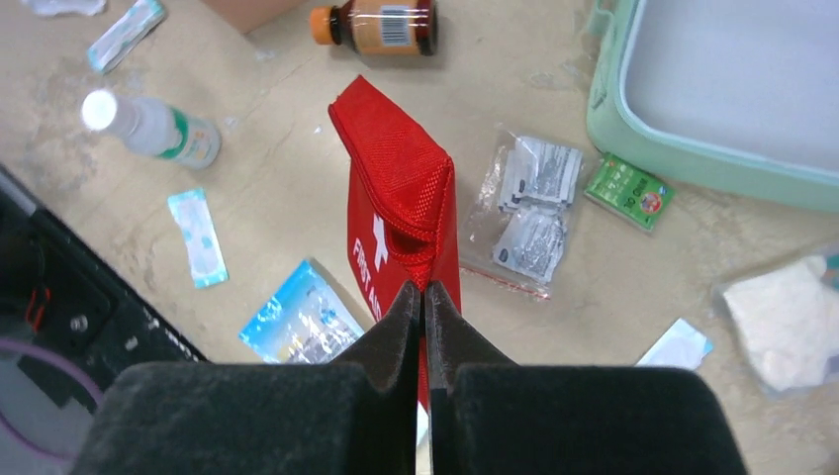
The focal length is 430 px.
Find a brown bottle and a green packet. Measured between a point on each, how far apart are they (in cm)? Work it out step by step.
Brown bottle: at (383, 27), depth ≈ 32.2 cm
Green packet: at (624, 188), depth ≈ 31.5 cm
Difference across the image ≈ 21.7 cm
Depth difference = 32.2 - 31.5 = 0.7 cm
Distance = √(difference across the image² + depth difference²) = √(21.7² + 0.7²) = 21.7 cm
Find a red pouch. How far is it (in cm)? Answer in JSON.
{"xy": [400, 202], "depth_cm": 13.2}
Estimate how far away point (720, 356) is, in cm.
32.2
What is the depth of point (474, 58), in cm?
35.3
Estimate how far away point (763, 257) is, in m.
0.318
